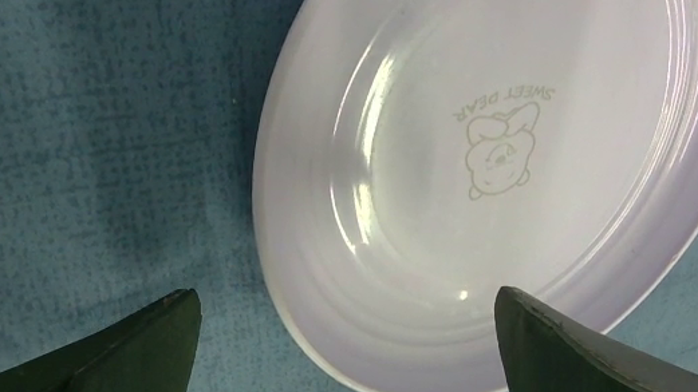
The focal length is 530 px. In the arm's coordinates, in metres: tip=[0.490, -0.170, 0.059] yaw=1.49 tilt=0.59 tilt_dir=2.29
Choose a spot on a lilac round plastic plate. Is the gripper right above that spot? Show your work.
Lilac round plastic plate: pixel (509, 113)
Where the gripper would land: (306, 253)
Gap right in the image ≈ 0.077 m
Gap up in the image ≈ 0.039 m
Image right, in the arm's axes = (cos(yaw), sin(yaw)) = (cos(1.49), sin(1.49)) = (0.081, 0.997)
Image up, in the arm's axes = (-sin(yaw), cos(yaw)) = (-0.997, 0.081)
Move = gap right × image right + gap up × image up = 0.077 × (0.081, 0.997) + 0.039 × (-0.997, 0.081) = (-0.033, 0.080) m
Target = tip + move = (0.490, -0.170) + (-0.033, 0.080) = (0.457, -0.090) m
Length of the move = √((-0.033)² + 0.080²) = 0.087 m
Lined up (within 0.02 m)? 0.087 ≥ 0.02, so no
